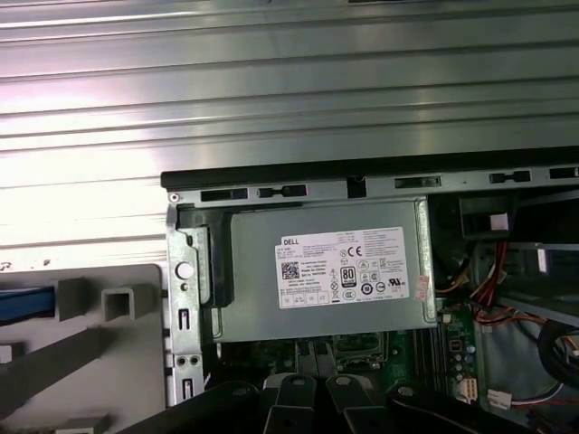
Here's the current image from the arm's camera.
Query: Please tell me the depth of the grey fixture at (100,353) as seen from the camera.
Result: Approx. 0.359m
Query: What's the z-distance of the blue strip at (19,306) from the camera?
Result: Approx. 0.287m
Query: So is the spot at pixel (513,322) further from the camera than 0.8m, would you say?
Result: No
